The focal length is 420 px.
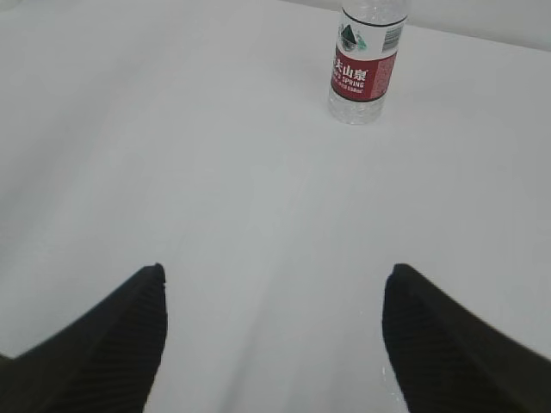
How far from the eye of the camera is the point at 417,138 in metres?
0.471

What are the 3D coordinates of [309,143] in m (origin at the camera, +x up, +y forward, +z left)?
(0.053, 0.465, -0.035)

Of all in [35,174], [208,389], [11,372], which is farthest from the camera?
[35,174]

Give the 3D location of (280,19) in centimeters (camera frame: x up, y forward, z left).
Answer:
(24.6, 60.9, -0.4)

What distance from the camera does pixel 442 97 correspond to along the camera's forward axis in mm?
514

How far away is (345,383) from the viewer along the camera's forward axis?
0.310m

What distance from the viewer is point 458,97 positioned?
51.5cm

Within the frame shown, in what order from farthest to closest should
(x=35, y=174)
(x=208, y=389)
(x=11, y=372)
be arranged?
(x=35, y=174)
(x=208, y=389)
(x=11, y=372)

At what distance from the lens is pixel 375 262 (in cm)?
37.3

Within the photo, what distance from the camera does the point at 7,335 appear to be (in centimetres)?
32.7

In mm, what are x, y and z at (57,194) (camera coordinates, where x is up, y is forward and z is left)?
(-4, 413, 214)

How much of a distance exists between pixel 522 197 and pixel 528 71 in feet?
0.711

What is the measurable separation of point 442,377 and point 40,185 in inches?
16.93

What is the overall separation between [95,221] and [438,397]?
368 millimetres

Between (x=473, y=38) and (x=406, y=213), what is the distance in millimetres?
331

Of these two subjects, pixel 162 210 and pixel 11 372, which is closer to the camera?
pixel 11 372

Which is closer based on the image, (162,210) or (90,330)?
(90,330)

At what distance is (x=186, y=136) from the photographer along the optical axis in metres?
0.465

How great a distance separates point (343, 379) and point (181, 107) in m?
0.339

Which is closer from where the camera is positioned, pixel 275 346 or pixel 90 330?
pixel 90 330

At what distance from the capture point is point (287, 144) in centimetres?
46.3

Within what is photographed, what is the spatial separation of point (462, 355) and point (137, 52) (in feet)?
1.848

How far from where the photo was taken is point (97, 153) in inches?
17.58
